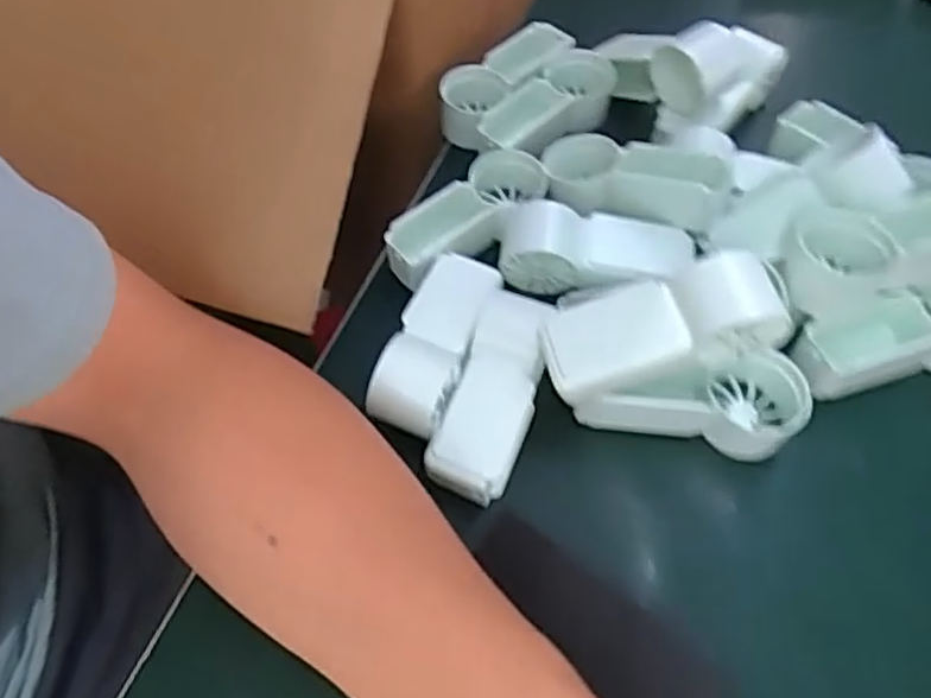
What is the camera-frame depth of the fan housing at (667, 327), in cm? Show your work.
Opposite edges: (545, 360), (782, 292)
Physical size parallel to the image plane: about 10.0 cm
Apparent size = sqrt((782 - 545)^2 + (360 - 292)^2) = 247 px
Focal length: about 770 px
Depth = focal length * physical size / apparent size = 770 * 10.0 / 247 = 31.2 cm
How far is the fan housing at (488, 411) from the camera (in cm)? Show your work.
Opposite edges: (532, 299), (455, 493)
Physical size parallel to the image plane: about 9.3 cm
Apparent size = sqrt((532 - 455)^2 + (493 - 299)^2) = 209 px
Depth = focal length * physical size / apparent size = 770 * 9.3 / 209 = 34.3 cm
